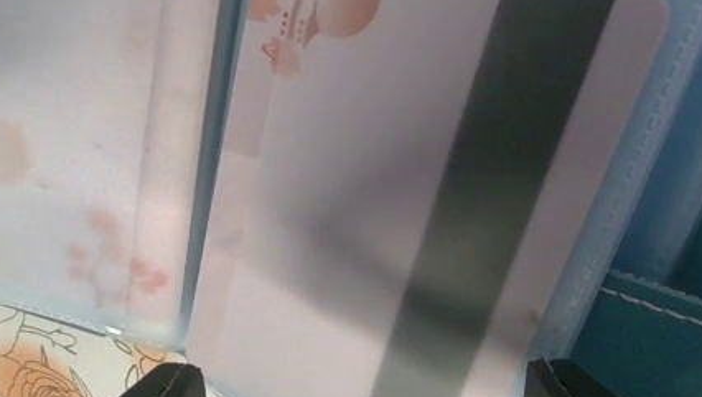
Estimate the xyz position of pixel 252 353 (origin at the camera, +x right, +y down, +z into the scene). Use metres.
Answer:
(-0.017, 0.026, 0.122)

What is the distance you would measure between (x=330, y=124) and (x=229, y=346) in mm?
47

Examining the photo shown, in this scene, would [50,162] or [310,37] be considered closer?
[310,37]

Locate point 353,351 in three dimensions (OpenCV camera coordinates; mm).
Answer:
(0, 23, 111)

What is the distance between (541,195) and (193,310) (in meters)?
0.07

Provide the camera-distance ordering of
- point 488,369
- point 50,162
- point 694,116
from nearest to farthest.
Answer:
point 694,116 → point 488,369 → point 50,162

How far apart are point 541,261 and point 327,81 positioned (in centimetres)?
3.8

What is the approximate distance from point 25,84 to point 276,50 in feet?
0.14

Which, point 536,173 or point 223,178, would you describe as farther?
point 223,178

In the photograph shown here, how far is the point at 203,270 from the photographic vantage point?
0.397 ft

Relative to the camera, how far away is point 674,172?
0.08 m

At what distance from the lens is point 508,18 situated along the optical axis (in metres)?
0.08

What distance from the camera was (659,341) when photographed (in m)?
0.09

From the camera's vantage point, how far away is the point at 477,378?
4.00 inches

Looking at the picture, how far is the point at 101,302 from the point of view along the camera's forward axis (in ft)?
0.44

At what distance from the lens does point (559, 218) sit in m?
0.09

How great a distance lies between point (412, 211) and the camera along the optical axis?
98 mm

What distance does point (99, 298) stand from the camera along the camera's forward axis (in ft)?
0.44

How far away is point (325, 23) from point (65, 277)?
0.238 feet

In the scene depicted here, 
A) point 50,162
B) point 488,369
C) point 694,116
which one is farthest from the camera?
point 50,162

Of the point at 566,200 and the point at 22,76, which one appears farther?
the point at 22,76

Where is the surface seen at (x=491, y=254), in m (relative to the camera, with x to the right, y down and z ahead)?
(0.019, 0.007, 0.094)

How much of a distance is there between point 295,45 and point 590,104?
1.62 inches
